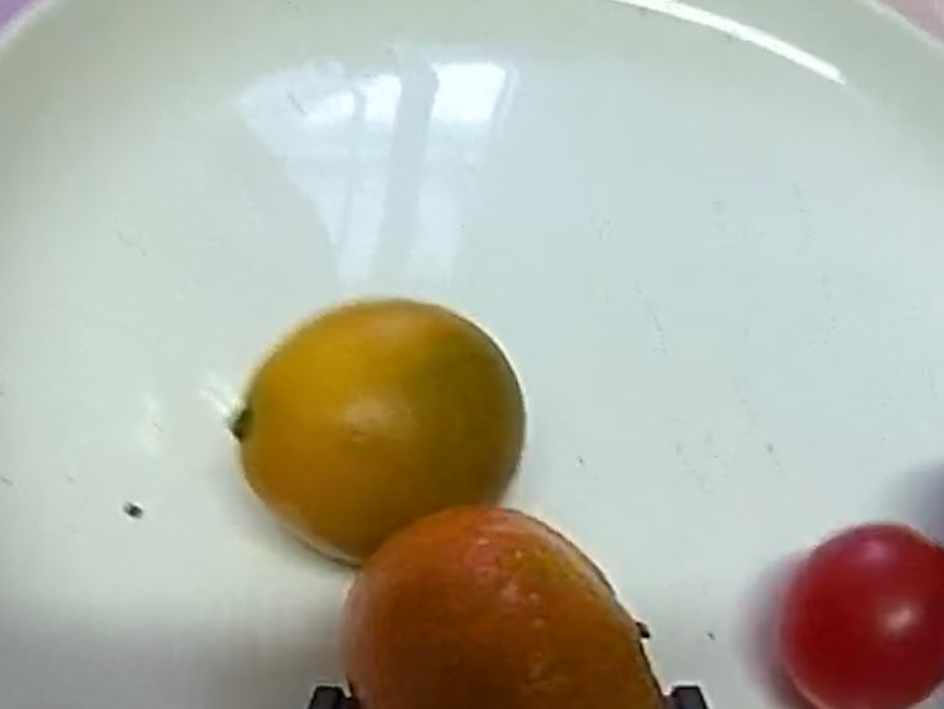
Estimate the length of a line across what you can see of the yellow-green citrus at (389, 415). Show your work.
True span ≈ 4.0 cm
Endpoints: (246, 480), (508, 362)
Apparent span = √((508 - 246)² + (480 - 362)²) = 287 px
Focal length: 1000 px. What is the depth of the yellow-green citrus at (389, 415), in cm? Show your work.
Distance = focal length × true span / apparent span = 1000 × 4.0 / 287 = 13.9 cm
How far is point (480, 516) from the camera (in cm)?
11.1
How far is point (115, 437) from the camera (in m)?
0.156
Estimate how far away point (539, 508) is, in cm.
16.7
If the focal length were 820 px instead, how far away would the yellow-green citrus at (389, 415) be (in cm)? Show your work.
Distance = focal length × true span / apparent span = 820 × 4.0 / 287 = 11.4 cm
